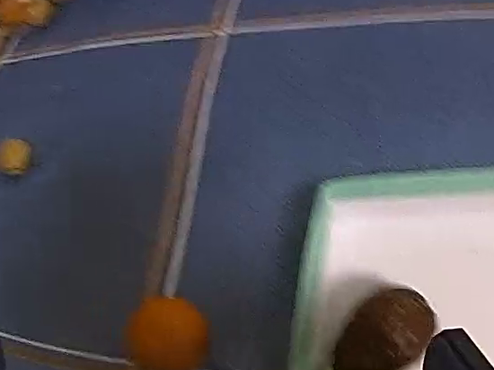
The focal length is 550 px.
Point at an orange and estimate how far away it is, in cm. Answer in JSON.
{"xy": [167, 338], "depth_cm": 22.4}
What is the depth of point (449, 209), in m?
0.235
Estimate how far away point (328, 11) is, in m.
0.346
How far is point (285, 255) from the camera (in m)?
0.257
